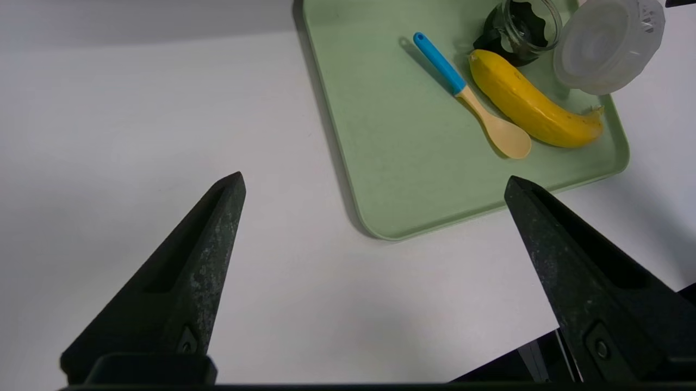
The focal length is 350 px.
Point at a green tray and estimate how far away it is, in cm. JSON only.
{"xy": [428, 174], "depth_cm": 35.7}
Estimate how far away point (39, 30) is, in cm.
27.7
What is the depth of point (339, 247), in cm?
31.8
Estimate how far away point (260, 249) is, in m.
0.297
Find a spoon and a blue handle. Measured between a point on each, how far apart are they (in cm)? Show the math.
Spoon: pixel (511, 139), depth ~ 38.8 cm
Blue handle: pixel (421, 41), depth ~ 35.9 cm
Difference across the image ~ 14.3 cm
Depth difference = 38.8 - 35.9 = 2.9 cm
Straight-line distance = sqrt(difference across the image**2 + depth difference**2) = sqrt(14.3**2 + 2.9**2) = 14.6 cm
